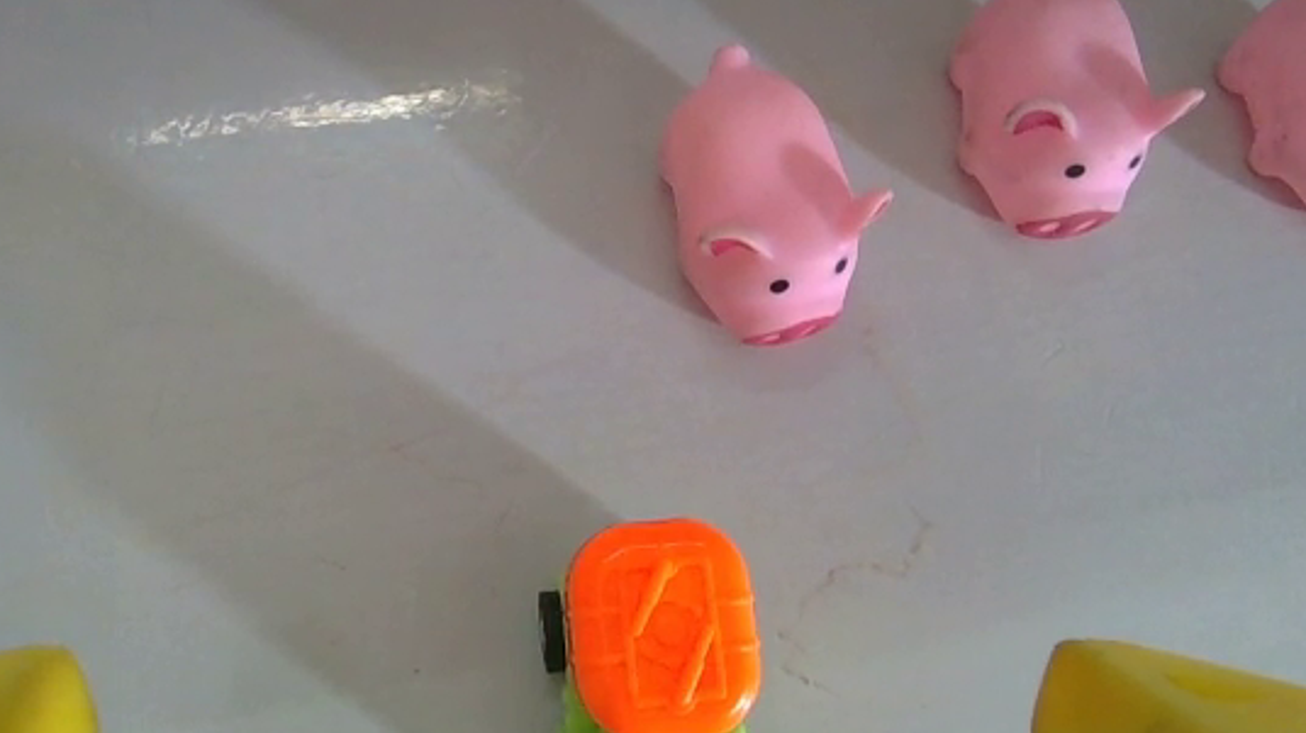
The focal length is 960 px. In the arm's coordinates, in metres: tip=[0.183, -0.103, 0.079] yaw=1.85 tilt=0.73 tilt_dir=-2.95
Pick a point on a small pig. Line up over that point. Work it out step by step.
Small pig: pixel (1063, 118)
Going straight down, the gripper lands at: (532, 661)
Error right in the image ≈ 0.087 m
Error up in the image ≈ 0.085 m
Image right, in the arm's axes = (cos(yaw), sin(yaw)) = (cos(1.85), sin(1.85)) = (-0.276, 0.961)
Image up, in the arm's axes = (-sin(yaw), cos(yaw)) = (-0.961, -0.276)
Move = error right × image right + error up × image up = 0.087 × (-0.276, 0.961) + 0.085 × (-0.961, -0.276) = (-0.106, 0.060) m
Goal = tip + move = (0.183, -0.103) + (-0.106, 0.060) = (0.077, -0.043) m
Distance to move = √((-0.106)² + 0.060²) = 0.122 m
Lined up before moving (within 0.02 m)? 0.122 ≥ 0.02, so no
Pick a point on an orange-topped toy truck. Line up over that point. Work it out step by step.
Orange-topped toy truck: pixel (651, 636)
Going straight down, the gripper lands at: (532, 661)
Error right in the image ≈ 0.014 m
Error up in the image ≈ 0.004 m
Image right, in the arm's axes = (cos(yaw), sin(yaw)) = (cos(1.85), sin(1.85)) = (-0.276, 0.961)
Image up, in the arm's axes = (-sin(yaw), cos(yaw)) = (-0.961, -0.276)
Move = error right × image right + error up × image up = 0.014 × (-0.276, 0.961) + 0.004 × (-0.961, -0.276) = (-0.008, 0.012) m
Goal = tip + move = (0.183, -0.103) + (-0.008, 0.012) = (0.175, -0.091) m
Distance to move = √((-0.008)² + 0.012²) = 0.014 m
Lined up before moving (within 0.02 m)? 0.014 < 0.02, so yes
